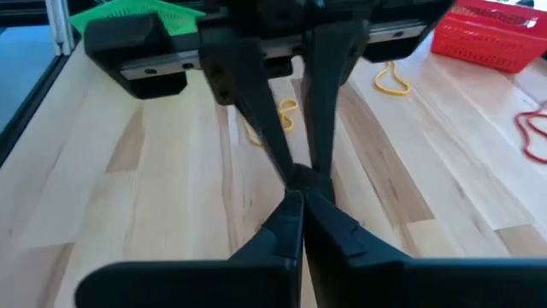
1. Do we move right or left to line up with the red basket located at 491,33? Return JSON.
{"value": "right"}
2. How far left or right of the fingertips is the green basket located at 177,16? Measure in cm. Return JSON. Positive means right.
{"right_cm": -15.4}
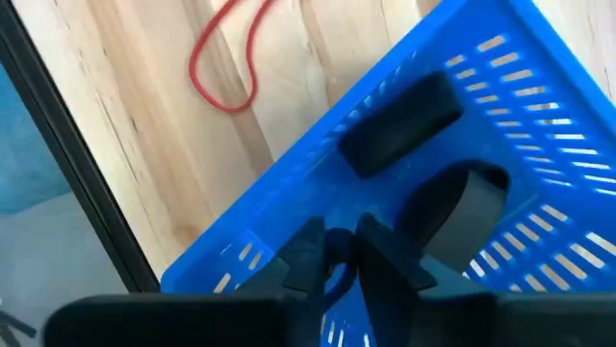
3. Do we move right or left to line up with the blue basket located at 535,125? Return JSON.
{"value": "right"}
